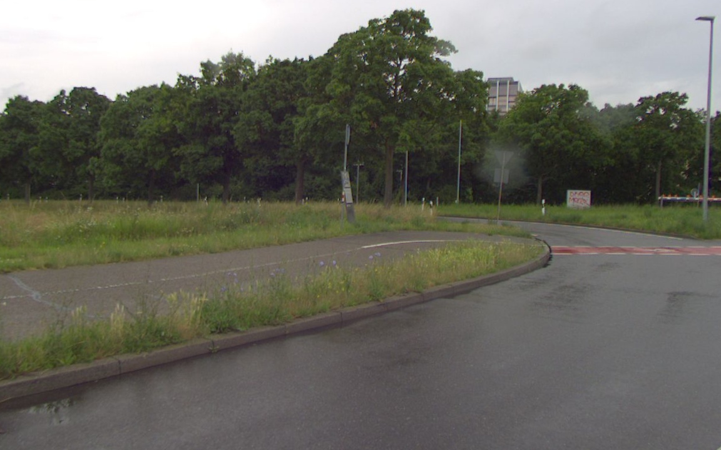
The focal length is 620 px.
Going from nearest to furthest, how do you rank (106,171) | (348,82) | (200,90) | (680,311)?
(680,311) → (348,82) → (200,90) → (106,171)

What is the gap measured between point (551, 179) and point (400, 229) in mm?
57052

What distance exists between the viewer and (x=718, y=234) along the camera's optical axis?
84.2 feet

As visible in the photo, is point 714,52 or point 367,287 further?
point 714,52

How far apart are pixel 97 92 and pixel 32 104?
31.9 feet

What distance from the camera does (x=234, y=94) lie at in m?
46.5

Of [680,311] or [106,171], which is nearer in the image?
[680,311]

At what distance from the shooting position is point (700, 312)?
8.62 m

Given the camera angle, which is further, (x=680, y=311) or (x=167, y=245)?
(x=167, y=245)

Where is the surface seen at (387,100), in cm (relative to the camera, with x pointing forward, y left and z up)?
(3081, -125, 587)

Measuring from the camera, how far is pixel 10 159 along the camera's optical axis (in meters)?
69.4

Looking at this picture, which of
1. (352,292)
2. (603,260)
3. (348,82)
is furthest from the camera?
(348,82)

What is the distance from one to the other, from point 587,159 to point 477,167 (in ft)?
40.9

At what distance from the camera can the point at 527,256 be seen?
1413 centimetres

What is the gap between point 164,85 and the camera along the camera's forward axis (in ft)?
161

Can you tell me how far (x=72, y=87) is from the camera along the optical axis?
65.6 metres

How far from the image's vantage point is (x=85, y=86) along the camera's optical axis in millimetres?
66557

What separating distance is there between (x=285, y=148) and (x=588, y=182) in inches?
1873

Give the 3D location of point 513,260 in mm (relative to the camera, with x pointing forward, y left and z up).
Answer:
(13174, -3021, -670)

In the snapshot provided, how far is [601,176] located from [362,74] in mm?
49675

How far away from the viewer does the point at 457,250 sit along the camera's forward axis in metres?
12.2

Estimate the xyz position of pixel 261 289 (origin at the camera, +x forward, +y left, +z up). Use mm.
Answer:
(7257, 1165, -728)

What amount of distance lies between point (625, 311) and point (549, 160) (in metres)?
70.6
